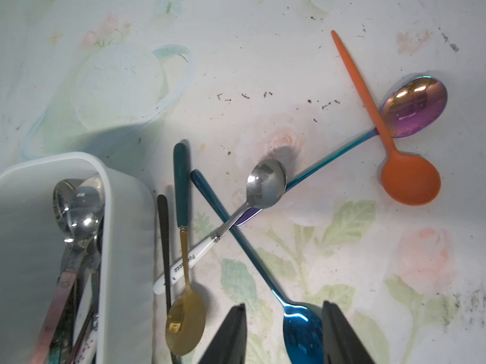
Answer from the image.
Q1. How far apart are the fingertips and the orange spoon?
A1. 16.1 centimetres

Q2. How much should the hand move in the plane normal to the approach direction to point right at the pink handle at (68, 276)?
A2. left by 21.7 centimetres; down by 10.3 centimetres

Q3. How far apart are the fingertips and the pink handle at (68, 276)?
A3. 26.3 centimetres

